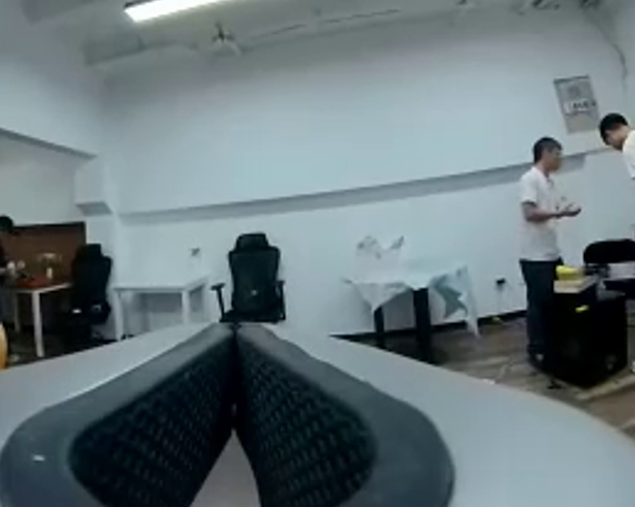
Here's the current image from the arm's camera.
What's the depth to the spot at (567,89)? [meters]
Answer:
3.66m
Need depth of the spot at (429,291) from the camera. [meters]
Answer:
3.96m
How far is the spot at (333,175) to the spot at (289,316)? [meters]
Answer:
1.58m
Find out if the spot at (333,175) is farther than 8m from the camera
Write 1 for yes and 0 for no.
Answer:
0
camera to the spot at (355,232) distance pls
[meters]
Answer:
4.04m
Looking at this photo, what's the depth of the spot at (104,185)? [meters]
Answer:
3.87m
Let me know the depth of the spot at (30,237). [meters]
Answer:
4.15m
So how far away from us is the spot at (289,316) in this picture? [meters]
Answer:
4.16m
